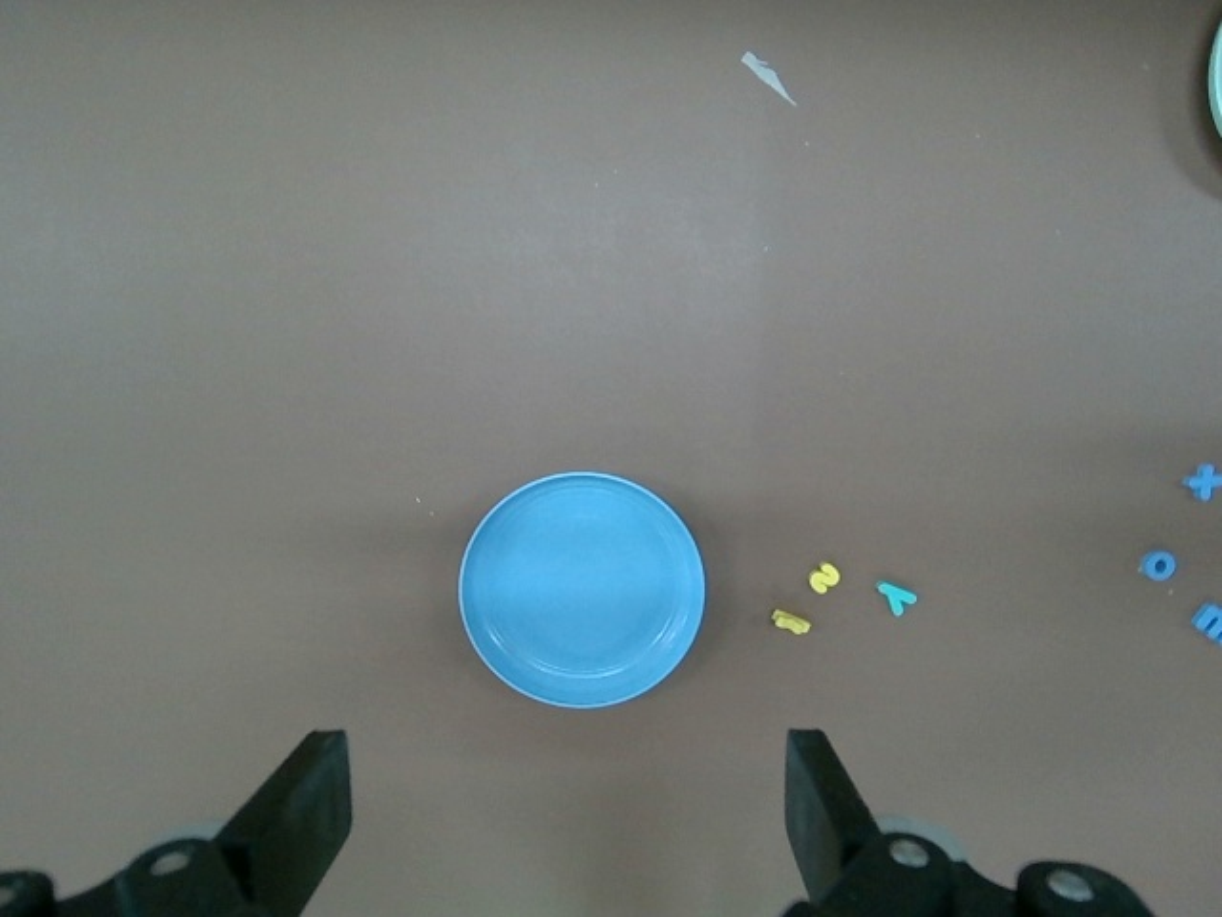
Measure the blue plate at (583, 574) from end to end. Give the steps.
Physical size: about 19.7 cm
Opposite edges: (461, 590), (703, 590)
Size in the image = 703 - 461 = 242 px
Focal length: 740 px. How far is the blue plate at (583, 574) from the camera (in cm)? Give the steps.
Depth = focal length * physical size / size in the image = 740 * 19.7 / 242 = 60.2 cm
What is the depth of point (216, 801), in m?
0.641
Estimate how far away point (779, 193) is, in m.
0.583
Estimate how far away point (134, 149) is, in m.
0.570
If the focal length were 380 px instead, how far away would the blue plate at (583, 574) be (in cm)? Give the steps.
Depth = focal length * physical size / size in the image = 380 * 19.7 / 242 = 30.9 cm
